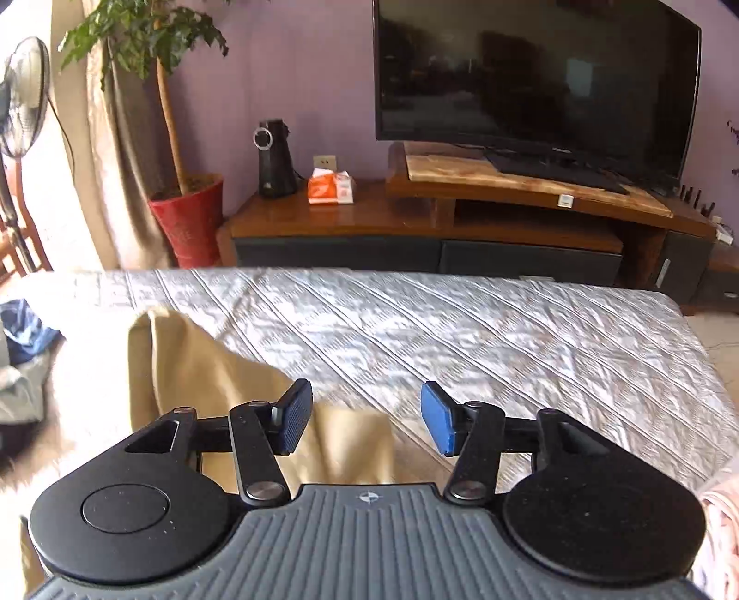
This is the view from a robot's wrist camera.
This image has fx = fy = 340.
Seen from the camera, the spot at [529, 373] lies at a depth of 30.6 centimeters.
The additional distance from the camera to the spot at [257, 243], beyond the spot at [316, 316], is 50.1 centimeters.
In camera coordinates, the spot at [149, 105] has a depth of 95.7 centimeters.
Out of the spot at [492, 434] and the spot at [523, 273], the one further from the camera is the spot at [523, 273].
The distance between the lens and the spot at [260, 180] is 102.1 centimeters.
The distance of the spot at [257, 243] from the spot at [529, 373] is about 77.1 centimeters.
